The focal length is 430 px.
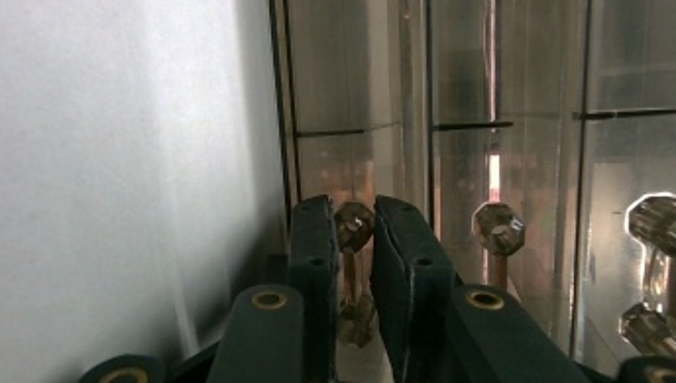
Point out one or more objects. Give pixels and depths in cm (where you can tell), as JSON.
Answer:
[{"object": "clear drawer box", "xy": [511, 87]}, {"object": "white table", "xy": [67, 165], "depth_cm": 4.8}, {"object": "small faceted knob", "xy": [352, 226], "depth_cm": 9.3}]

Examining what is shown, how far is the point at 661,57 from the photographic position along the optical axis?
92 mm

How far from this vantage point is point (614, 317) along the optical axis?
0.333ft

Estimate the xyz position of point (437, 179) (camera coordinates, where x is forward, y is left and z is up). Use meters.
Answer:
(0.105, -0.024, 0.003)

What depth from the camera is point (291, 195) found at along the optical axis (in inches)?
4.43

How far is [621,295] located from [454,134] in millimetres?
53

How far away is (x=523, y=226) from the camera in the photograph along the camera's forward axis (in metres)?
0.097

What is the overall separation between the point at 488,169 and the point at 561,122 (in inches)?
0.72

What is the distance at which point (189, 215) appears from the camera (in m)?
0.071

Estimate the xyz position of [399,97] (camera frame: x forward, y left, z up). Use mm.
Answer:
(104, -15, 23)

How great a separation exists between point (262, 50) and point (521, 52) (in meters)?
0.059

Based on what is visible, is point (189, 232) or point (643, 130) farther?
point (643, 130)

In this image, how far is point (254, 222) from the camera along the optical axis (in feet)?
0.316

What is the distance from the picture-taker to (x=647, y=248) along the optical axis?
0.094 m

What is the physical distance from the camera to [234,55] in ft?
0.291

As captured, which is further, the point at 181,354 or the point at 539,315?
the point at 539,315

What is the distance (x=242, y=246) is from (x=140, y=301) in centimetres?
3.1

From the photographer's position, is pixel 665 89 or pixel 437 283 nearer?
pixel 437 283
